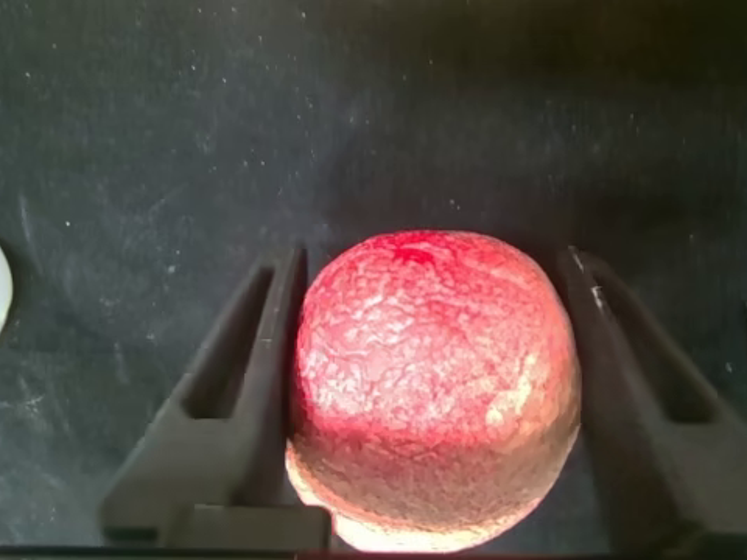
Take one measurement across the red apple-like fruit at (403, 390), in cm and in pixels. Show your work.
True size ≈ 5.7 cm
Edges: (293, 388), (579, 395)
Apparent size = √((579 - 293)² + (395 - 388)²) = 286 px
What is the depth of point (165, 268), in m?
0.14
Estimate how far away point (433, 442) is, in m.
0.09
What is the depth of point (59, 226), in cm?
13.2
